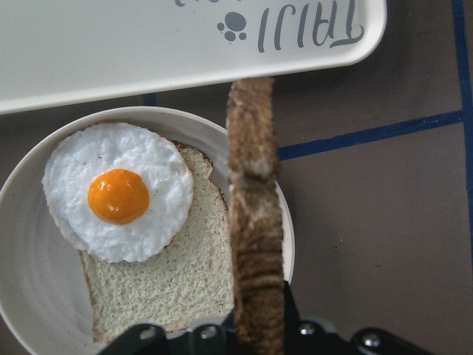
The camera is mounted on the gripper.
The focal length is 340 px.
> If the two objects switched spots, which would shift left in the camera's view, the bread at (x=253, y=162) or the egg at (x=119, y=181)?
the bread
> Moving a pointer rightward across the image, is the bread at (x=253, y=162) reached after the egg at (x=119, y=181)?
yes
> A robot reported the egg at (x=119, y=181) as the more distant object compared with the bread at (x=253, y=162). Was that report accurate?
yes
> Cutting a taut straight cable from the camera to each object, which object, the egg at (x=119, y=181) or the bread at (x=253, y=162), gets the shorter cable?
the bread
> If the photo were mistakenly rotated 180 degrees and then flipped top-to-bottom, which side of centre would the plate at (x=45, y=306) be on, left or right?
right
